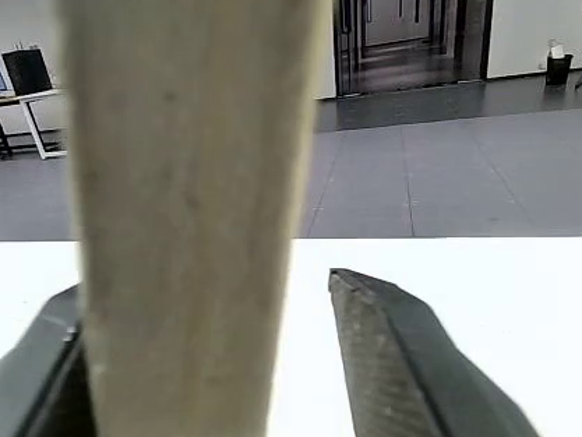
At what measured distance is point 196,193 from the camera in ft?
0.198

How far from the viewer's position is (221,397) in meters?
0.063

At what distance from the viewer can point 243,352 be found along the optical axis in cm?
6.3

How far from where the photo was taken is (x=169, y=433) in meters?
0.061

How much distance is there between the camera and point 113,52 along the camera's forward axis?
66 millimetres

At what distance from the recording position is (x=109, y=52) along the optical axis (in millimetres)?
66

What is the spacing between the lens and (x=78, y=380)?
57 mm

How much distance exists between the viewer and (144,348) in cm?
5.9

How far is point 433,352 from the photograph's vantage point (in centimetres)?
6.5

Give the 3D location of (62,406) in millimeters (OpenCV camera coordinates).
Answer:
(-31, 26, 54)

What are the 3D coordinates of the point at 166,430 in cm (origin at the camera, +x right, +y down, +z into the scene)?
(-1.9, 3.2, 6.1)
